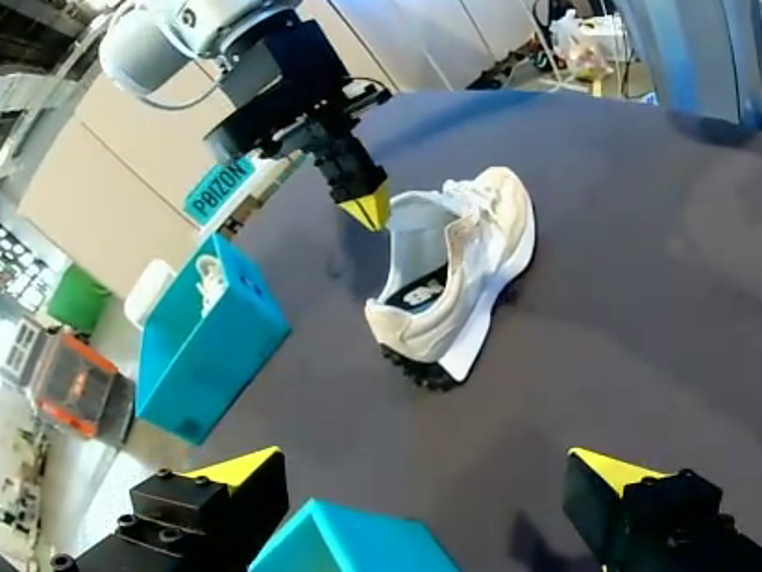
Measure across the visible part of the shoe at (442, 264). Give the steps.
Physical size ≈ 13.7 cm
Opposite edges: (390, 235), (501, 296)
Size in pixels = √((501 − 390)² + (296 − 235)²) = 127 px
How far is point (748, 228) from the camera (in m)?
0.31
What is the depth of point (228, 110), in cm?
193.5
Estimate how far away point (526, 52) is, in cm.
244.4
